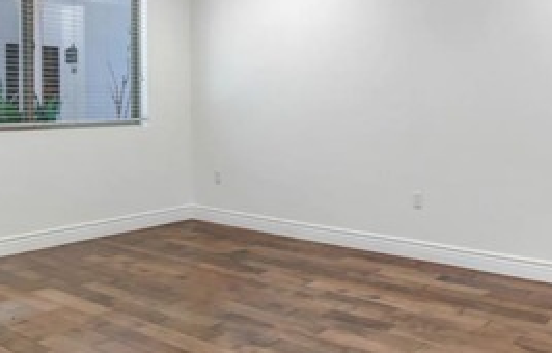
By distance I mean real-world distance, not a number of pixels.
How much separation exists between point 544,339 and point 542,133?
1.36m

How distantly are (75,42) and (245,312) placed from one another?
2.85 meters

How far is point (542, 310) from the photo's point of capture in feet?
11.4

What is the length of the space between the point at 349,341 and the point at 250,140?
9.04 ft

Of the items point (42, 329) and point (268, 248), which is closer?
point (42, 329)

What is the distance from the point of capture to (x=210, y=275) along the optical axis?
14.2ft

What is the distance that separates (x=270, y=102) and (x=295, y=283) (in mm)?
1824

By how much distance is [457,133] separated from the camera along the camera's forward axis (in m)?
4.29

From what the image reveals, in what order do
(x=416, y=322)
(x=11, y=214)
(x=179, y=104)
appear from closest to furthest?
(x=416, y=322) → (x=11, y=214) → (x=179, y=104)

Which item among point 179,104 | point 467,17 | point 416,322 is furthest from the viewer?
point 179,104

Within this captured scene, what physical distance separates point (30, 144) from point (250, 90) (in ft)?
5.83

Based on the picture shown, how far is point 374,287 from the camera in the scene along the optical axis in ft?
13.1

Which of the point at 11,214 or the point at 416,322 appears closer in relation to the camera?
the point at 416,322

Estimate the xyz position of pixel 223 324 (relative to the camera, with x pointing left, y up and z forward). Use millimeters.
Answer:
(255, -732, 3431)

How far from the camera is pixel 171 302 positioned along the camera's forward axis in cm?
381

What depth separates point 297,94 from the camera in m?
5.20

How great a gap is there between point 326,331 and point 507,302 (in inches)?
43.1

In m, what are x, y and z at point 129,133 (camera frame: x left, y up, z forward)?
(1.23, 0.39, 5.61)

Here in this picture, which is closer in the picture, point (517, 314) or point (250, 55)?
point (517, 314)

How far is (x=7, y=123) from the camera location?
484cm

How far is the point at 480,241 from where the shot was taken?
4273mm

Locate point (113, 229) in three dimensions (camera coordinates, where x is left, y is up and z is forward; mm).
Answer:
(1326, -408, 5555)

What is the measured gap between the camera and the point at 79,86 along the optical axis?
5327 millimetres
